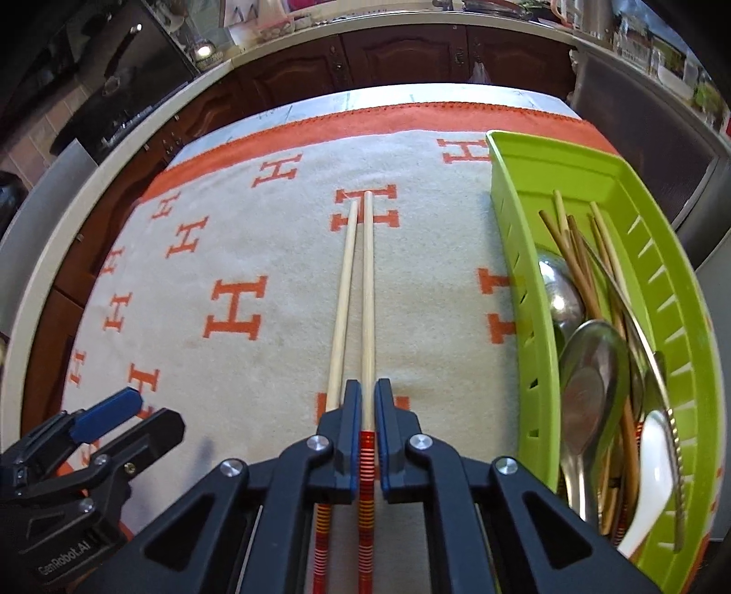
The green tray near (x=525, y=292) and the orange-and-cream cloth near (x=238, y=256): which one is nearer to the camera? green tray
The spot near (x=320, y=102) or point (x=453, y=432), which one's closer? point (x=453, y=432)
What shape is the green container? It is a long rectangle with rounded corners and raised sides.
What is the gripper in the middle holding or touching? A pair of chopsticks
Which is nearer in depth, point (x=368, y=194) or point (x=447, y=345)? point (x=447, y=345)
Need depth of point (x=149, y=444) from the camera. Measure in m. Round it. 0.09
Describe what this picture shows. A wide-angle view of a kitchen shows dark gripper jaws at a pair of chopsticks on a patterned cloth, beside a green basket of utensils.
